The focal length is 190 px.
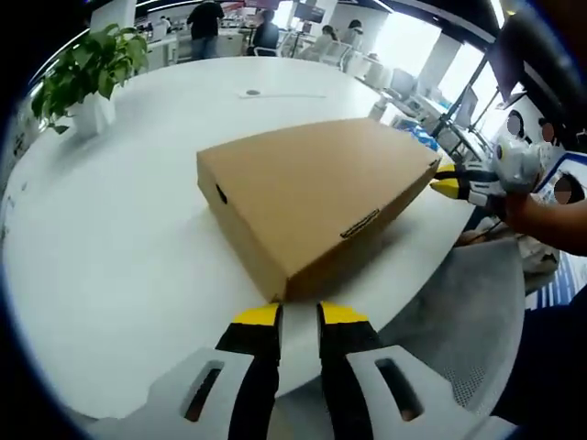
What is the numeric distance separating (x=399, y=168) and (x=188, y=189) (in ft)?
0.890

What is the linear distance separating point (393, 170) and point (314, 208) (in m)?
0.107

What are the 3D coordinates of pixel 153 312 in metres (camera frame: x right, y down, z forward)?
(-0.161, 0.103, 0.148)

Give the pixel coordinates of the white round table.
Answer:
(119, 247)

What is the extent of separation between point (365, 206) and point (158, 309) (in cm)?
22.9

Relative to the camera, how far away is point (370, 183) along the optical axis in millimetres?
150

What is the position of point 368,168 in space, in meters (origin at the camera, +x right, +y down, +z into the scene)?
(0.062, -0.046, 0.166)

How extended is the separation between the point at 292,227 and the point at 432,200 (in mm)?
420

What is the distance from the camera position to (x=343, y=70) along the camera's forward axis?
9.026ft

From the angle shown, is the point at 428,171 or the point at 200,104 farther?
the point at 200,104

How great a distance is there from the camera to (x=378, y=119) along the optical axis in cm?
43.0

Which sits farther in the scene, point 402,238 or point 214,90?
point 214,90

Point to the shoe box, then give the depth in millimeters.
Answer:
[307, 197], 129 millimeters

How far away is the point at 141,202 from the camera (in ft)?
0.689

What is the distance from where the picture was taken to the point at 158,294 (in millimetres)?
160

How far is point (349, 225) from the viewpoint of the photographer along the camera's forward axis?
0.117 meters

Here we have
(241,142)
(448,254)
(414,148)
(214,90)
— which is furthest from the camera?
(214,90)

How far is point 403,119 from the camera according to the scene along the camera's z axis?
1.563 ft

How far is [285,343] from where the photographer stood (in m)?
0.172
